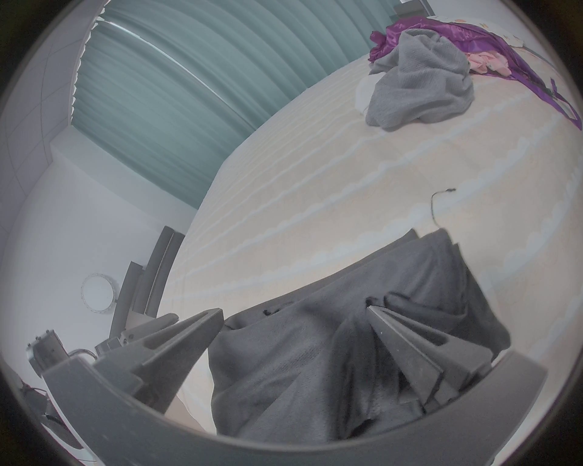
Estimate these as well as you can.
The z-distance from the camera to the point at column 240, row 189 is 48.7 cm.
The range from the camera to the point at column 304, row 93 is 73.3 cm.
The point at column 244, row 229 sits 32.9 cm from the camera.
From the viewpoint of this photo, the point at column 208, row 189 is 193.3 cm away.
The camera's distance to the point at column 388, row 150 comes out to 17.5 cm.
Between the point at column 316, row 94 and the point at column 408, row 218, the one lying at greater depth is the point at column 316, row 94.
